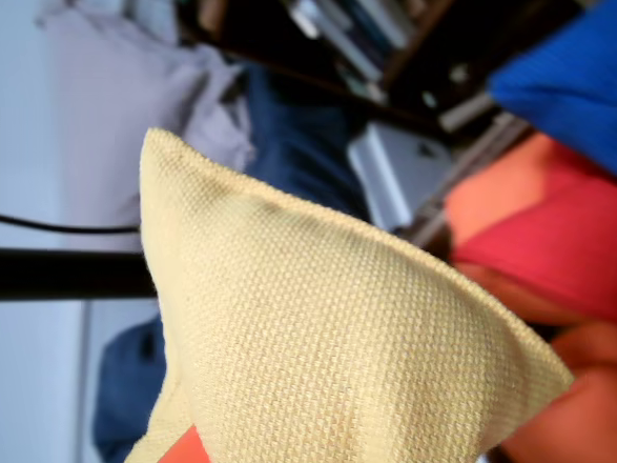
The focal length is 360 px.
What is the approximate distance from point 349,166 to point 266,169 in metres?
0.147

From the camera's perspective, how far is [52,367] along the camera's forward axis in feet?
3.236

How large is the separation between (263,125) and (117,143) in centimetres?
31.9

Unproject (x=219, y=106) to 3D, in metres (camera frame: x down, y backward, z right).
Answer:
(-0.239, -0.704, -0.171)

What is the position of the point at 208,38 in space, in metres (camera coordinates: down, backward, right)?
(-0.249, -0.474, -0.129)

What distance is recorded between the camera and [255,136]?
0.663 meters

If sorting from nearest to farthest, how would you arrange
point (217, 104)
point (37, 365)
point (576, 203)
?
point (576, 203)
point (217, 104)
point (37, 365)

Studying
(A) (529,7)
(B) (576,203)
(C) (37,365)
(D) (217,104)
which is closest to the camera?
(B) (576,203)

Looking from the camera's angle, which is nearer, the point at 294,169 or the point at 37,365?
the point at 294,169

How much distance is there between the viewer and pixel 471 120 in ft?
2.006

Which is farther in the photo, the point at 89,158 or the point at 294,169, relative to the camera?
the point at 89,158

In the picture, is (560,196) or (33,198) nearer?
(560,196)

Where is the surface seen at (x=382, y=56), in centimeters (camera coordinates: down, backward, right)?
(-26.8, -55.9, 11.3)

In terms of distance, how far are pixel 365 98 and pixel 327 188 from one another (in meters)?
0.157

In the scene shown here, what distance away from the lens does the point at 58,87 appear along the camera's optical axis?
2.473 ft

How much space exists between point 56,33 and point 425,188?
778mm

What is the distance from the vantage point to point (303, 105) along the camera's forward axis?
65.3 centimetres

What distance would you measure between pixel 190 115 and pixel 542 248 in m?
0.725

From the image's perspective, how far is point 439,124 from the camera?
63.1 cm

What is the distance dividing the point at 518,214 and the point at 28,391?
123.5cm

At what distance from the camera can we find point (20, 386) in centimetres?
94.6

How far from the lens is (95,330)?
41.10 inches

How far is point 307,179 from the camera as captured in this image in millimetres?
580
